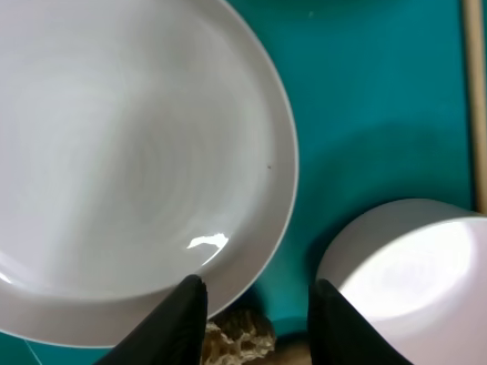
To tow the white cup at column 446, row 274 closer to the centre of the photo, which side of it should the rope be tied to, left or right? left
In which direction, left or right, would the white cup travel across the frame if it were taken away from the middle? right
